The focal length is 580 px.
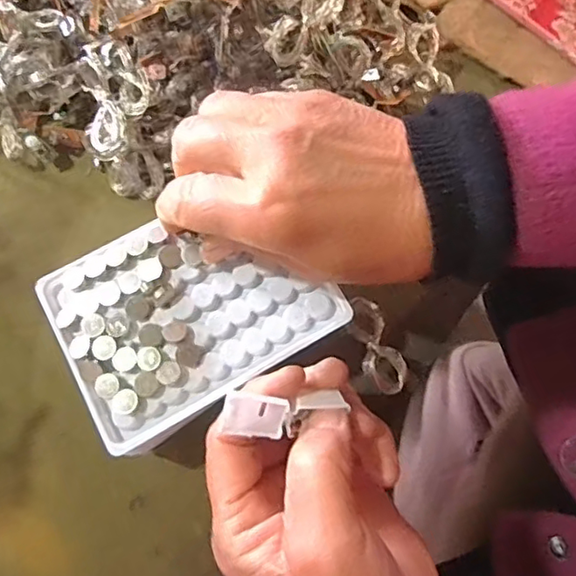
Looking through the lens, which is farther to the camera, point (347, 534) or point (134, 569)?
point (134, 569)

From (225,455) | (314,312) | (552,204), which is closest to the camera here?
(552,204)

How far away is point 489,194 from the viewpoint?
213 millimetres

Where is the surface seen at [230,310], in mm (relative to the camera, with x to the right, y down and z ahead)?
(-28, 10, 287)

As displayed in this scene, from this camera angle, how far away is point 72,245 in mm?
332

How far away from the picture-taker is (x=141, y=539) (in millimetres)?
306

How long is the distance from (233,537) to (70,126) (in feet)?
0.797

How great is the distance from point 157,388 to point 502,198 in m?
0.174

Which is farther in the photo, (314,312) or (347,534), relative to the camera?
(314,312)

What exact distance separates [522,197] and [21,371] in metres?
0.263

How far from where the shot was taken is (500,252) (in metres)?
0.225

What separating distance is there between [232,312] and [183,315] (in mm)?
24

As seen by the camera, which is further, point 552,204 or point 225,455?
point 225,455

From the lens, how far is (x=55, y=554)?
12.01 inches

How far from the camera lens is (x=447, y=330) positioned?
0.320 meters

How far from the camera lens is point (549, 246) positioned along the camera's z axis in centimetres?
22.1

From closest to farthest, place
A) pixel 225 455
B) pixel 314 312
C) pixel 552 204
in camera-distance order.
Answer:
pixel 552 204 < pixel 225 455 < pixel 314 312

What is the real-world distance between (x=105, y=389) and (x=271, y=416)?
0.081m

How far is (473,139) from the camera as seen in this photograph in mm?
215

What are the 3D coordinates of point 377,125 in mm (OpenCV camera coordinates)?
(37, -67, 232)

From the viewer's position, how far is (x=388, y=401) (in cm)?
29.0

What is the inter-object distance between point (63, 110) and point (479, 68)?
0.251m

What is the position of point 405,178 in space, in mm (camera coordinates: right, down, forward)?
(46, -43, 221)
